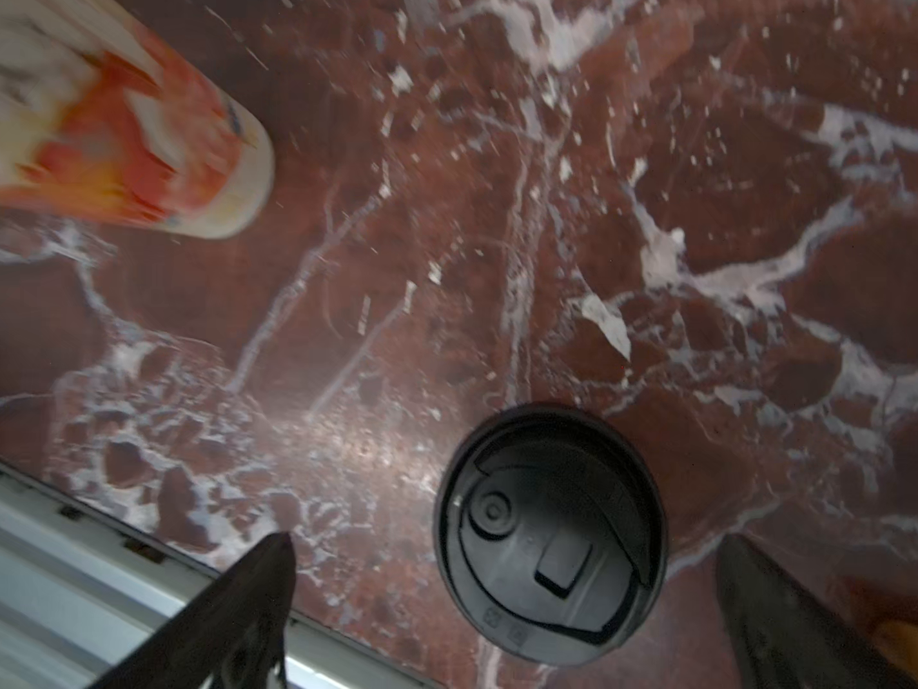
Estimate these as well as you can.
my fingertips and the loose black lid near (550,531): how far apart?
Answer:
about 68 millimeters
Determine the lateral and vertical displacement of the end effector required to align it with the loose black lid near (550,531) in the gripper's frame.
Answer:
17 millimeters to the right and 49 millimeters down
